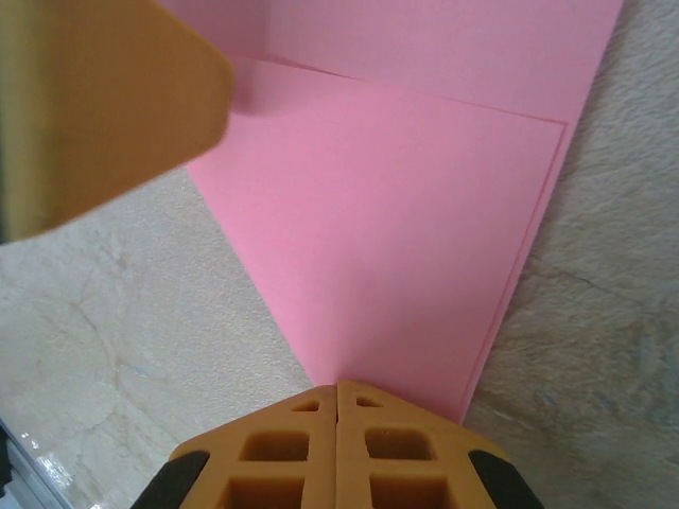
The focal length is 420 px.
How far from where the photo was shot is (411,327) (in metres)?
0.079

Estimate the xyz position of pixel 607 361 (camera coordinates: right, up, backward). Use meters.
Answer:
(0.041, -0.016, -0.062)

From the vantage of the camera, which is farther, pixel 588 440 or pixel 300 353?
pixel 300 353

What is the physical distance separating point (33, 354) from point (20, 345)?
0.047 ft

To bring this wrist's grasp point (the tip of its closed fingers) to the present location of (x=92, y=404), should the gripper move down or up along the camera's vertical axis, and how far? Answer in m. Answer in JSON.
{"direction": "down", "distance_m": 0.032}

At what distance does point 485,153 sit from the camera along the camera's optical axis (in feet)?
0.210

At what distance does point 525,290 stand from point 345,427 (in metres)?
0.037

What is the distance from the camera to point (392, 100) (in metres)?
0.070

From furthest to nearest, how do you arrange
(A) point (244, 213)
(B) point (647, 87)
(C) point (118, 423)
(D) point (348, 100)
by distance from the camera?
(C) point (118, 423), (A) point (244, 213), (D) point (348, 100), (B) point (647, 87)

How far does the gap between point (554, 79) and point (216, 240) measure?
80 millimetres

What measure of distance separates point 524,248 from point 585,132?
1.8cm

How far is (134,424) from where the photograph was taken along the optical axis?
16.1cm

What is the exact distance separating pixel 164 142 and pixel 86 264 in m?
0.109

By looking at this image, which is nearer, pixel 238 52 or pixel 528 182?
pixel 528 182

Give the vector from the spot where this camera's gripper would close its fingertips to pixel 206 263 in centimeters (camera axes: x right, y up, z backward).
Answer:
(-3.5, 3.1, -1.6)

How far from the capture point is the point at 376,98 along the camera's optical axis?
0.071m

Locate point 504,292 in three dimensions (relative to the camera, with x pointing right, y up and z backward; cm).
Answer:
(2.7, -0.7, -6.8)

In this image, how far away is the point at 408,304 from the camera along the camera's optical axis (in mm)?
78

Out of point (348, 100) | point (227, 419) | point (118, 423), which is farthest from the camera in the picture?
point (118, 423)

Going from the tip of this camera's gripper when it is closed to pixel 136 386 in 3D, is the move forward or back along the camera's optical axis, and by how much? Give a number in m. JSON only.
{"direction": "forward", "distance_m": 0.057}

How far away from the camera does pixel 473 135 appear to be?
6.4 cm

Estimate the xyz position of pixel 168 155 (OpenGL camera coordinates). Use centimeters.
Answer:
(-2.6, 1.5, -6.4)

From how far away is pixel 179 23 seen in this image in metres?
0.059

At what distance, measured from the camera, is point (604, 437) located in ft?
0.215

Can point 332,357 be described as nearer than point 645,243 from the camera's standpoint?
No

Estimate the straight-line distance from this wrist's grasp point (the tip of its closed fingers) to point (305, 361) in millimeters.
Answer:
12

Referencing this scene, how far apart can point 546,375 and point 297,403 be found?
1.76 inches
